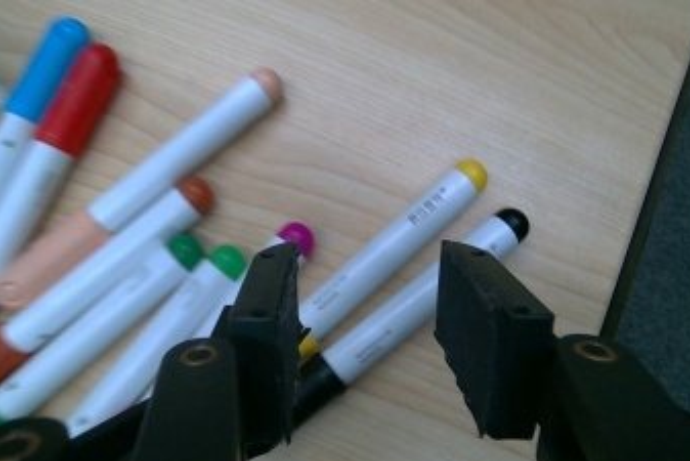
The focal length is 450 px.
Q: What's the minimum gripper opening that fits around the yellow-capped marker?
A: 1.4 centimeters.
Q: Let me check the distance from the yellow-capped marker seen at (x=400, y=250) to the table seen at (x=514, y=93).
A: 8.4 centimeters.
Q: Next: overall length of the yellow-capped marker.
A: 9.1 centimeters.
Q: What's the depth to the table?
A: 18.4 centimeters.
